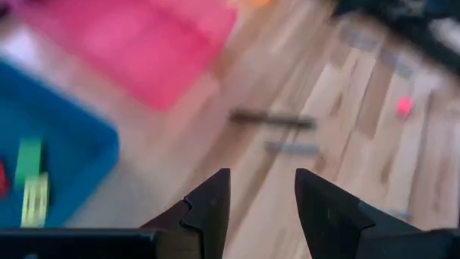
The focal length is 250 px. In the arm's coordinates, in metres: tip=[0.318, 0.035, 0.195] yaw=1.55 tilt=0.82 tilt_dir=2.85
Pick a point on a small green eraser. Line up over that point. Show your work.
Small green eraser: pixel (27, 169)
Where the gripper would land: (206, 225)
Error right in the image ≈ -0.193 m
Error up in the image ≈ 0.049 m
Image right, in the arm's axes = (cos(yaw), sin(yaw)) = (cos(1.55), sin(1.55)) = (0.021, 1.000)
Image up, in the arm's axes = (-sin(yaw), cos(yaw)) = (-1.000, 0.021)
Move = error right × image right + error up × image up = -0.193 × (0.021, 1.000) + 0.049 × (-1.000, 0.021) = (-0.053, -0.192) m
Target = tip + move = (0.318, 0.035) + (-0.053, -0.192) = (0.265, -0.157) m
Length of the move = √((-0.053)² + (-0.192)²) = 0.199 m
Lined up to begin with (within 0.02 m)? 0.199 ≥ 0.02, so no
